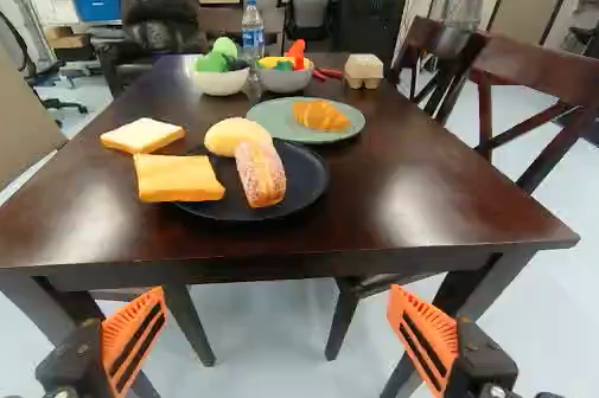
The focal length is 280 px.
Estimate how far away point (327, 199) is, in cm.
41.1
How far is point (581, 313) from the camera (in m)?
1.063
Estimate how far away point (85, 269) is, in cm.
32.1
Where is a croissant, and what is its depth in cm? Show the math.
Location: (320, 116)
Edges: (294, 115), (344, 115)
Apparent span = 344 - 294 = 50 px
Physical span ≈ 10.4 cm
Distance = focal length * physical span / apparent span = 280 * 10.4 / 50 = 58.2 cm
